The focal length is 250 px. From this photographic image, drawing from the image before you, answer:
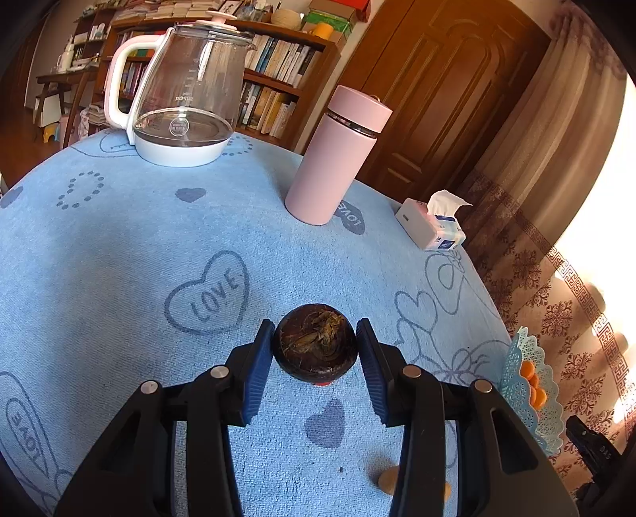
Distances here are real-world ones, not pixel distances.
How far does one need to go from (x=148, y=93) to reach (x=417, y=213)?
17.40 inches

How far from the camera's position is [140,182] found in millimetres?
201

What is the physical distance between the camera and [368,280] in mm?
259

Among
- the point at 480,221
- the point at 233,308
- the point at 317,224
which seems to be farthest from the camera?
the point at 480,221

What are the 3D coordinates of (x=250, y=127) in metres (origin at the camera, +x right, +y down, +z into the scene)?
(-0.306, -0.638, 1.003)

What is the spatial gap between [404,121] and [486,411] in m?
1.262

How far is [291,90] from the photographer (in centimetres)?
83.8

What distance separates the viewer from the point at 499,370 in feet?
0.834

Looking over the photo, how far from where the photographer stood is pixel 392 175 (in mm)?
1170

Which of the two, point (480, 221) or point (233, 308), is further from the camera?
point (480, 221)

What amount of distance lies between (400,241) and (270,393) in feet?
0.962

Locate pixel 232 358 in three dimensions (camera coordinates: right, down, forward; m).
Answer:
(-0.033, 0.038, 0.087)

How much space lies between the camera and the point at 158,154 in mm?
227

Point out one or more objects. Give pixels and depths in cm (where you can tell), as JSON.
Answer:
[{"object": "dark brown fruit", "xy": [316, 344], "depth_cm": 10.7}, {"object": "glass kettle", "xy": [183, 99]}, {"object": "blue cloth", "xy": [119, 246], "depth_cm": 14.8}]

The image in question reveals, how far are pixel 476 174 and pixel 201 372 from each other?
1.181m

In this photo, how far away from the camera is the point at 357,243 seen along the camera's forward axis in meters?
0.299

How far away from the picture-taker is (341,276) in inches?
9.68

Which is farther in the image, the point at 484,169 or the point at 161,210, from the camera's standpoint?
the point at 484,169
